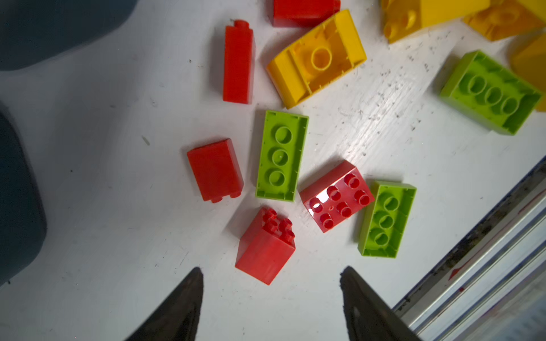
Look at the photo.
Q1. tool tip to the small red lego at column 213, row 159, distance please
Give it in cm.
A1. Approx. 8.5 centimeters

